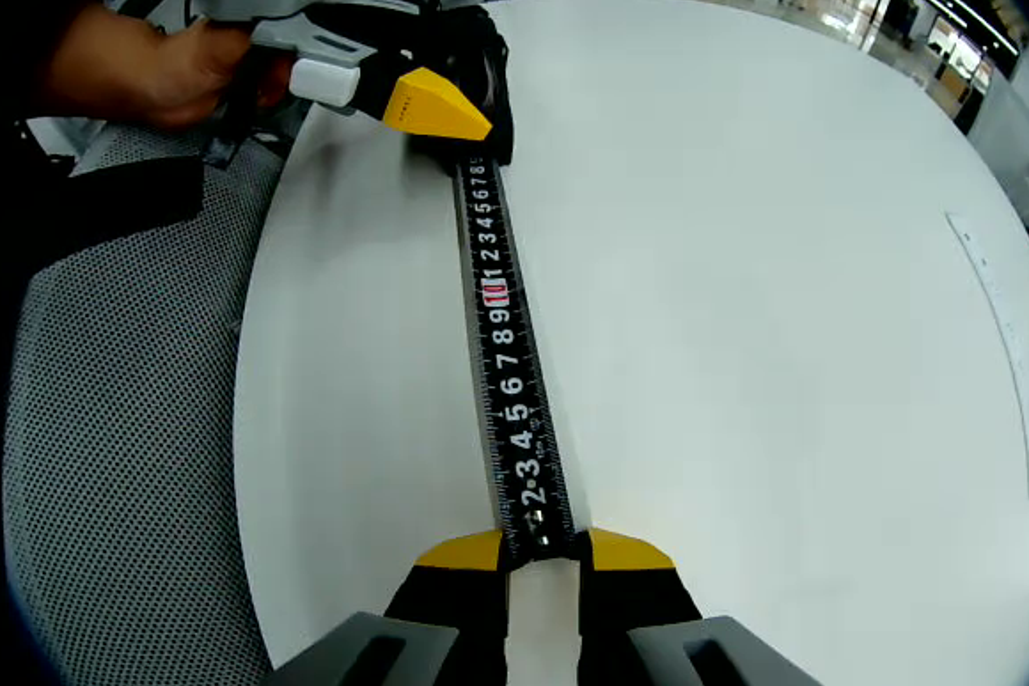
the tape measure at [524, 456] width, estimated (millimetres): 21
